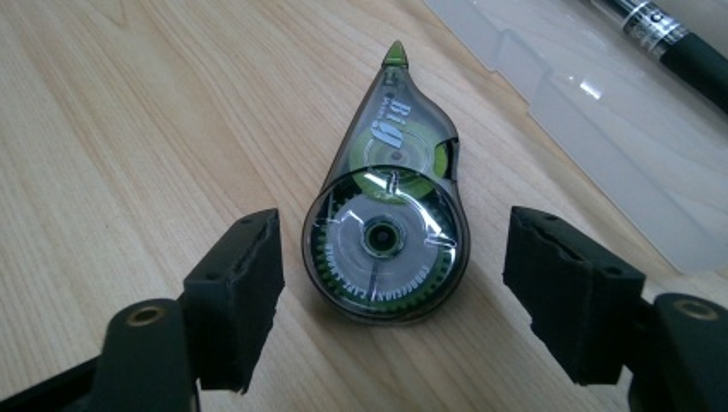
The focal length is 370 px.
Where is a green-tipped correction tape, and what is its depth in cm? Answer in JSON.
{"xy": [385, 244], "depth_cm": 10.8}
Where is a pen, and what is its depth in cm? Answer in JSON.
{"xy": [675, 47], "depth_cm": 13.3}
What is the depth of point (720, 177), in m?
0.12
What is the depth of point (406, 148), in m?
0.12
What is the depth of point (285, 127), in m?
0.14
